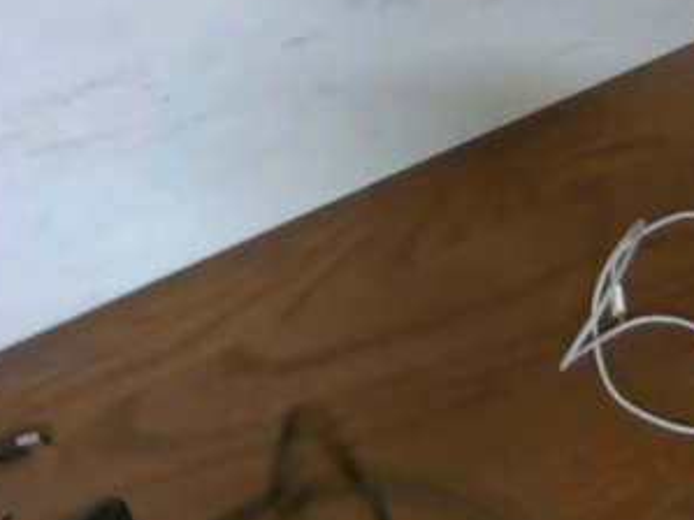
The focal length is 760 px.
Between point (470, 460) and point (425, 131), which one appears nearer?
point (470, 460)

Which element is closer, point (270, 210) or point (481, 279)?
point (481, 279)

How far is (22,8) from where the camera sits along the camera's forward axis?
324 millimetres

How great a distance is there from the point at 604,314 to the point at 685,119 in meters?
0.15

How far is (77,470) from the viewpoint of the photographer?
45.5 centimetres

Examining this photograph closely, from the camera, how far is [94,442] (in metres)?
0.46

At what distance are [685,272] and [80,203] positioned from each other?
0.33 metres

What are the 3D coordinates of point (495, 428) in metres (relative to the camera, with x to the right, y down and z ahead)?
(0.082, 0.092, 0.403)

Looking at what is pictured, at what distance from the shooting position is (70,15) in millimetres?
333

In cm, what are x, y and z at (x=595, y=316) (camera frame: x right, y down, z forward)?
(14.2, 3.2, 41.4)

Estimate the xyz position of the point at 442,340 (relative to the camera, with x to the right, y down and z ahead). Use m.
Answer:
(0.056, 0.047, 0.435)

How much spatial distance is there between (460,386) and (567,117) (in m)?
0.20

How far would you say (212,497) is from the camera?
42.7cm

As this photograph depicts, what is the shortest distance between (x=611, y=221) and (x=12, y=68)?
315 millimetres

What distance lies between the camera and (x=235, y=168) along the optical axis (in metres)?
0.44

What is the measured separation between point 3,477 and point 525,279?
1.045 ft

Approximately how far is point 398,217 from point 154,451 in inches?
7.76

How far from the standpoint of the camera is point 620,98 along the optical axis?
480mm

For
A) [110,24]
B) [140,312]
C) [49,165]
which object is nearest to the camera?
[110,24]

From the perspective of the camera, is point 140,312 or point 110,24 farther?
point 140,312

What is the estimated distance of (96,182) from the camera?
1.346ft

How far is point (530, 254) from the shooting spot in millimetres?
445

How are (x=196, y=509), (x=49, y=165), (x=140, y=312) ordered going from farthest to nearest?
(x=140, y=312), (x=196, y=509), (x=49, y=165)
